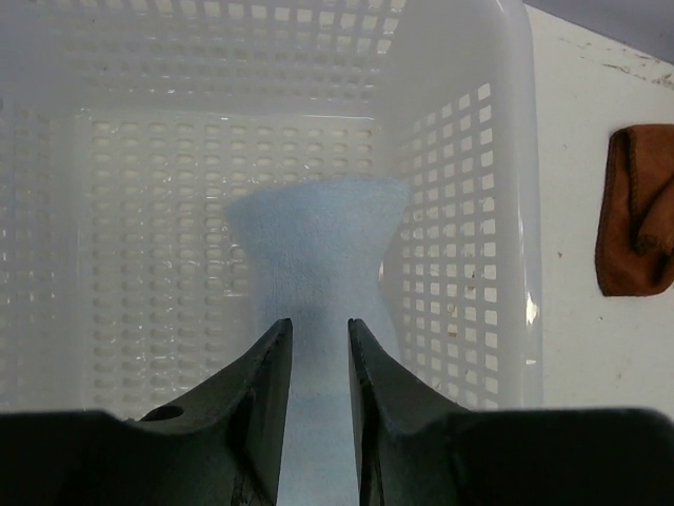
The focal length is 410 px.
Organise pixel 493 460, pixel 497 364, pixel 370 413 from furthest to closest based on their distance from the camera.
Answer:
pixel 497 364, pixel 370 413, pixel 493 460

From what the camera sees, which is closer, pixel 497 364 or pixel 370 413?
pixel 370 413

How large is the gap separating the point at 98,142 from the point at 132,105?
2.9 centimetres

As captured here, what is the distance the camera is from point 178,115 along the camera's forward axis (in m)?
0.244

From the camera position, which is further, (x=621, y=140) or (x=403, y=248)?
(x=621, y=140)

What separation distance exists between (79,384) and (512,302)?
0.240 metres

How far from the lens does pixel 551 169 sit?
290 mm

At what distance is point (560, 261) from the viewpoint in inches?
11.47

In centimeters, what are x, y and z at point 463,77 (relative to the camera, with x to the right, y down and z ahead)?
(5.6, -8.4, 19.1)

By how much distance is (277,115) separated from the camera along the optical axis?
0.832 ft

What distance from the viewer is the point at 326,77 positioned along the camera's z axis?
0.752ft

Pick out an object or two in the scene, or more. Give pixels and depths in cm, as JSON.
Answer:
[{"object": "basket wall", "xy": [455, 221], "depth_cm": 20.1}, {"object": "rust towel", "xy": [637, 211], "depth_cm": 29.0}]

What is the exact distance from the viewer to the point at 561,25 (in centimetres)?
29.2

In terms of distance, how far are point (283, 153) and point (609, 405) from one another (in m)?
0.292

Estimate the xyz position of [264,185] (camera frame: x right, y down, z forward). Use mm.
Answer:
(-49, -44, 254)

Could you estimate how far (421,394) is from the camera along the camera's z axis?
81 millimetres

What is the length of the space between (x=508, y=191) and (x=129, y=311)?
21.6 cm

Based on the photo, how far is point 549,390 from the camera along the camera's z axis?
28.9cm
